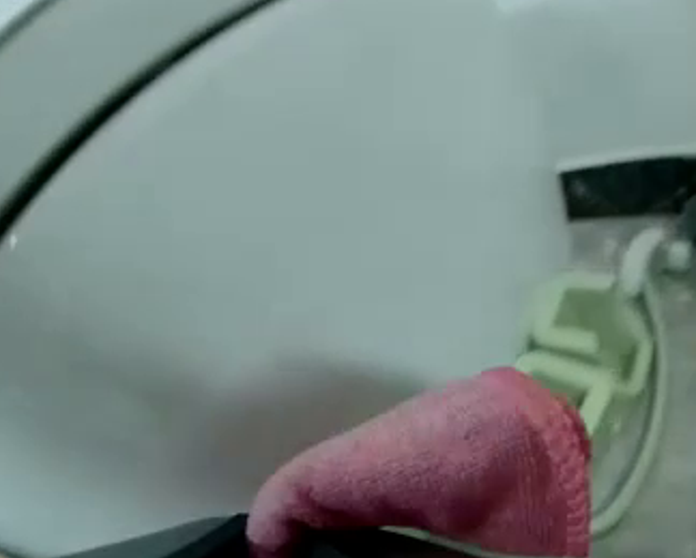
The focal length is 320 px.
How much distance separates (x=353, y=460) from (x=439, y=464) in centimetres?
2.3

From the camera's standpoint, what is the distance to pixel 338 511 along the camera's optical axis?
0.245 ft

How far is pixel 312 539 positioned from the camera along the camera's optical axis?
0.071 meters

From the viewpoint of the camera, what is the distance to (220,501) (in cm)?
14.2

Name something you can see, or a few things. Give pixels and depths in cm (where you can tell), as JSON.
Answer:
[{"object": "pink terry cloth", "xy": [447, 466], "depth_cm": 7.4}, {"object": "white ceramic toilet", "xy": [192, 187]}]

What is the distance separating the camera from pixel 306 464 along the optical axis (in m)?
0.083

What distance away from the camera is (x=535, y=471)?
0.237 ft

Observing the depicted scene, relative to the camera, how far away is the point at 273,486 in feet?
0.264

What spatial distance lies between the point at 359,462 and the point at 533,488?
4.8 centimetres

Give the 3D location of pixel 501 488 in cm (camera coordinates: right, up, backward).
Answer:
(4.3, -5.1, -7.2)

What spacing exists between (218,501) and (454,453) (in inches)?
5.55

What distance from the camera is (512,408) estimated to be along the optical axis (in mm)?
80

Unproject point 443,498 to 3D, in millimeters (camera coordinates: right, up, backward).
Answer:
(27, -54, -71)

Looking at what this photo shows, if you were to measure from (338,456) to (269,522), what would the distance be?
1.15 inches

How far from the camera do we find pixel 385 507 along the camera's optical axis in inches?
2.88
